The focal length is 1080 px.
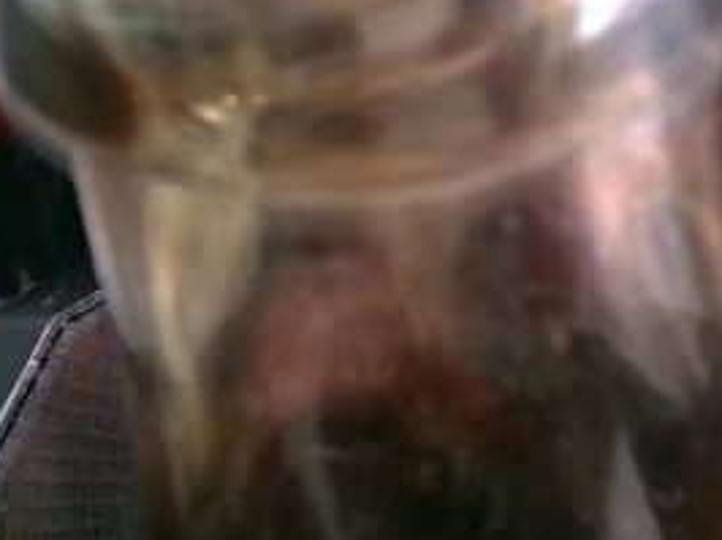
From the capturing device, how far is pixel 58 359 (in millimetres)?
71

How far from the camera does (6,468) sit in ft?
0.215

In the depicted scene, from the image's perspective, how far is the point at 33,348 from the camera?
2.81 inches

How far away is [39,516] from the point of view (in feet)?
0.228
